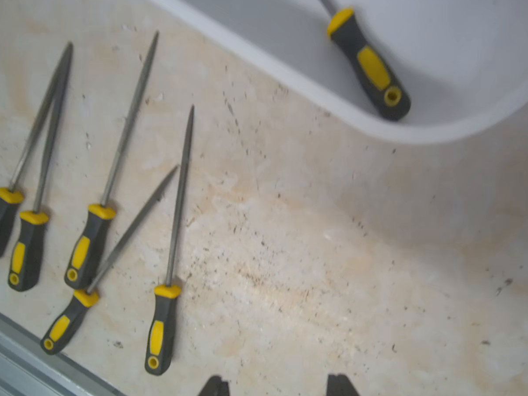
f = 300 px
| fingertips to the white storage box @ 478,1 along approach axis | 111mm |
| the white storage box @ 478,1 left-right offset | 97mm right |
| Gripper-view vertical move to the white storage box @ 478,1 | up |
